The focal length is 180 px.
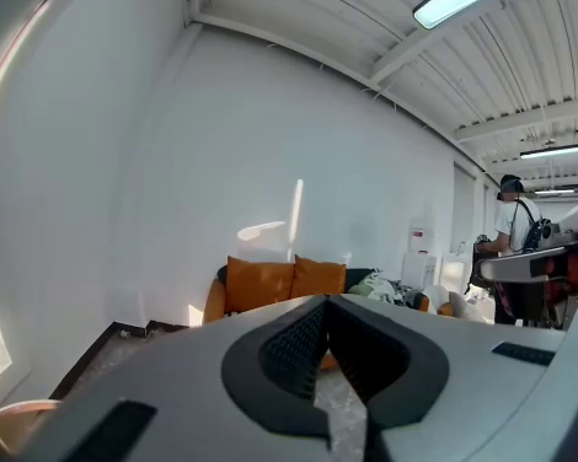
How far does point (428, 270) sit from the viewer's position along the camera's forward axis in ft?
5.824

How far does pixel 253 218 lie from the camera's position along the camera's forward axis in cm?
150.1

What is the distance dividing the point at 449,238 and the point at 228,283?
315.1 centimetres

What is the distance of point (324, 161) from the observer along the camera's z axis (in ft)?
5.321

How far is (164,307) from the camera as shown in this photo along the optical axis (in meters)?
1.357

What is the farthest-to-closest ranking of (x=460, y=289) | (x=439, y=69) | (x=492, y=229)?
(x=492, y=229) > (x=460, y=289) > (x=439, y=69)

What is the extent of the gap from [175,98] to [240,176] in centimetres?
85.6

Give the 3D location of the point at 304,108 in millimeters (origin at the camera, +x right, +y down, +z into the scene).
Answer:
(111, -1142, 1515)

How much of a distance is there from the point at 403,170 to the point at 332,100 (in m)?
1.220

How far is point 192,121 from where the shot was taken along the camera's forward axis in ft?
4.185

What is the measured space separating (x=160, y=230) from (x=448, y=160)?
3880 millimetres

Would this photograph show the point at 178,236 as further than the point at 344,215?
No

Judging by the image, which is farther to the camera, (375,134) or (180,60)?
(375,134)

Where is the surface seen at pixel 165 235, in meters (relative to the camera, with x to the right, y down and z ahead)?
(-0.924, 0.051, 1.317)

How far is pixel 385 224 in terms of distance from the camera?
1.896m

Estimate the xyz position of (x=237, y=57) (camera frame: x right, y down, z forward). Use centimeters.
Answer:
(-54.6, -155.8, 128.4)

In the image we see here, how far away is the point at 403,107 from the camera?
175.3cm

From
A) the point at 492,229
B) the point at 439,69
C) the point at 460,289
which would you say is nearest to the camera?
the point at 439,69

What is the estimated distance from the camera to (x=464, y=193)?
2.529 meters

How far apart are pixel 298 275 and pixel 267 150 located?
3.423ft

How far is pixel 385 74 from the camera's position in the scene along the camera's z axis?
52.35 inches

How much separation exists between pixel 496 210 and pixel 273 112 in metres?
5.978

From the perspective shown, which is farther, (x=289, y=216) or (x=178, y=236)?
(x=289, y=216)
